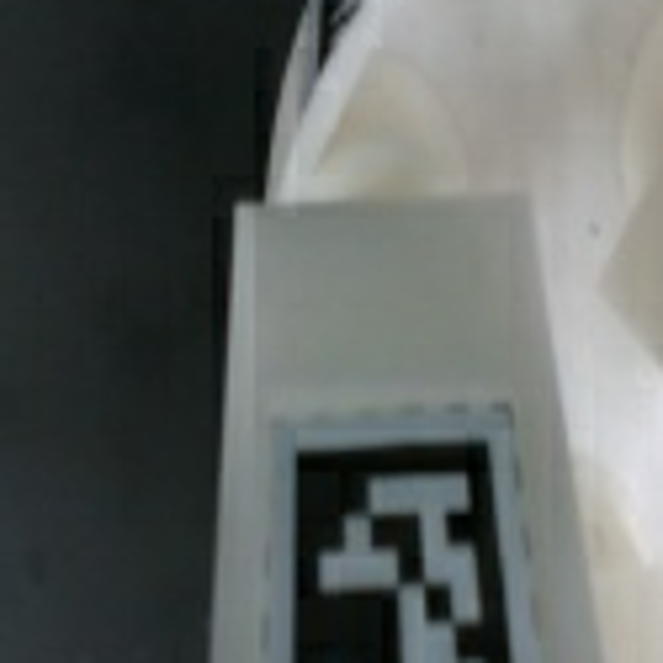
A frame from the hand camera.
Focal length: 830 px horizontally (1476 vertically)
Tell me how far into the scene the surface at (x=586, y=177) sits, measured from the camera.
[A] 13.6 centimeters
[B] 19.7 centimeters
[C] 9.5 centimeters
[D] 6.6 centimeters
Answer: A
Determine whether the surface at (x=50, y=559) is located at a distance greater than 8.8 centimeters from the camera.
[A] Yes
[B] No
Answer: A
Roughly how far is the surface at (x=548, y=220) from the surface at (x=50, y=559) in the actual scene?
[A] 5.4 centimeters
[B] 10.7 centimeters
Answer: B
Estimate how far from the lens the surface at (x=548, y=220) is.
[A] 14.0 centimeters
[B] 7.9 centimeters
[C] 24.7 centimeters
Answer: A
